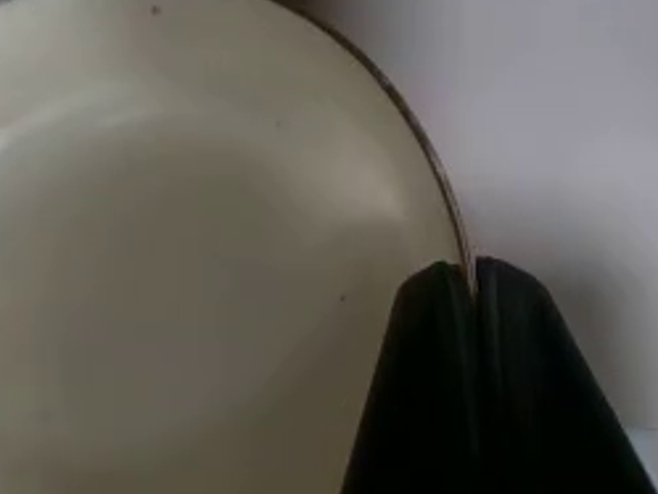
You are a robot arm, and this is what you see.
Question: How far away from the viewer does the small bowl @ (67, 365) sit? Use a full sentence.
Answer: Measured from the camera, the small bowl @ (67, 365) is 0.186 m away.

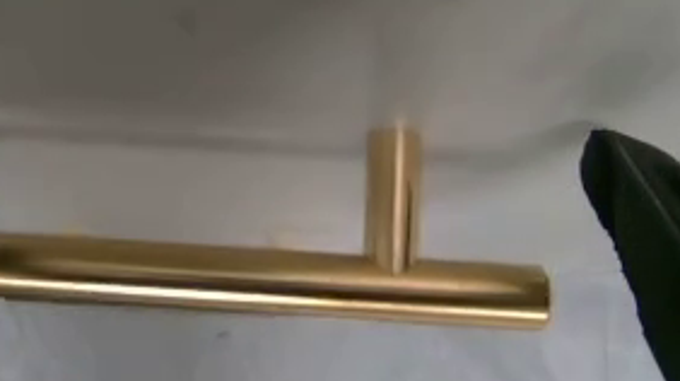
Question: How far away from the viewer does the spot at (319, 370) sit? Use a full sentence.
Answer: Measured from the camera, the spot at (319, 370) is 0.561 m away.

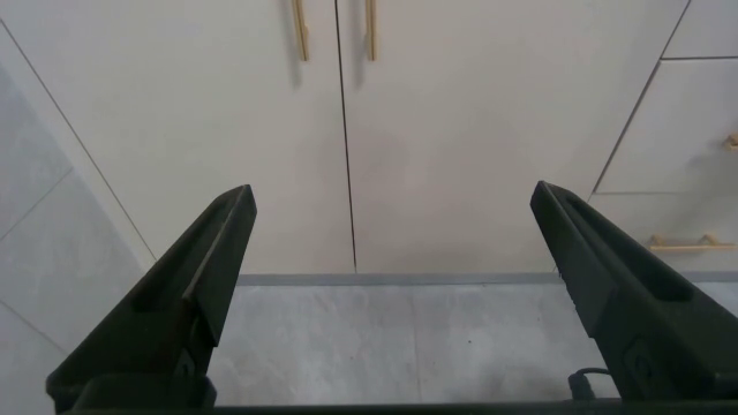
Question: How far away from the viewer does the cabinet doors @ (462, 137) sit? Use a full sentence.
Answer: Measured from the camera, the cabinet doors @ (462, 137) is 0.547 m away.

